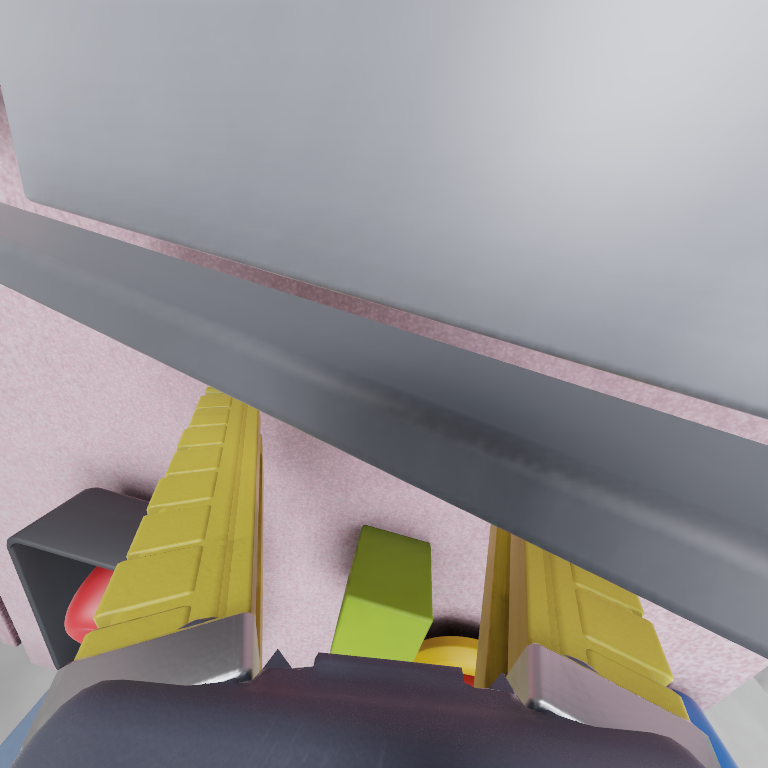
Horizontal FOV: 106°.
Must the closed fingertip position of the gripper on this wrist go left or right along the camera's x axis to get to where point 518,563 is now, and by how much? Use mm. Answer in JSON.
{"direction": "right", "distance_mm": 33}

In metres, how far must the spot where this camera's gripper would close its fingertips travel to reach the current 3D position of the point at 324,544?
0.128

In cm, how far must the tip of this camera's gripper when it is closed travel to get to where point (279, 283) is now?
9.5

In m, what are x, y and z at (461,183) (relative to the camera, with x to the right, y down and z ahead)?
(0.013, -0.034, 0.048)

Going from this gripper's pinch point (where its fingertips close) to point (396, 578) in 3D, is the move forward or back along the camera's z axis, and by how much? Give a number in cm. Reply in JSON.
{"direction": "forward", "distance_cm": 2.7}

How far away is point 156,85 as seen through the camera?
67 mm

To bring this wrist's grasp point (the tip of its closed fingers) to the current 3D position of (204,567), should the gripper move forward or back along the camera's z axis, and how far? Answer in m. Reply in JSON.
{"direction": "back", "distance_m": 0.089}

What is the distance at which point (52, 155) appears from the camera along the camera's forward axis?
3.54 inches

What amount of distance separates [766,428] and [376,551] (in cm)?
22.0

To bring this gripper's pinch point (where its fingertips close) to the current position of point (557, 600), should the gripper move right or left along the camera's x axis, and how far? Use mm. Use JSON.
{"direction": "right", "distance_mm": 35}

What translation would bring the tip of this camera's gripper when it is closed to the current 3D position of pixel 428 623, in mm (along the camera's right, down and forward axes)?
(23, 106, 11)

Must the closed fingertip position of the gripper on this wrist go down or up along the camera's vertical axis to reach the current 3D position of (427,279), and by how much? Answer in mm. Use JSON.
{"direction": "up", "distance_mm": 44}

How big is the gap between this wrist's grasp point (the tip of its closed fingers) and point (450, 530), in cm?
10.1

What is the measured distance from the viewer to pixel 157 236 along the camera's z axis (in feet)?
0.267

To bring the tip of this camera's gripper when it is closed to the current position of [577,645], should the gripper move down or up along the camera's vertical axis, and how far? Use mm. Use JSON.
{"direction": "down", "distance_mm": 23}

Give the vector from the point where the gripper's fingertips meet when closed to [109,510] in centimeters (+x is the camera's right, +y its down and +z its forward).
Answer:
(-17.9, 5.8, 4.0)

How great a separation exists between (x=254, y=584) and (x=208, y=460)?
0.118 ft

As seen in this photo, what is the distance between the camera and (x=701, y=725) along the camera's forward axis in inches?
7.99

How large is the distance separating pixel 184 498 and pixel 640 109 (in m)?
0.108

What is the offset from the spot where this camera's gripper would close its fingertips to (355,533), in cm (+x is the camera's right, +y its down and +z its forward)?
(-2.2, 8.4, 6.3)
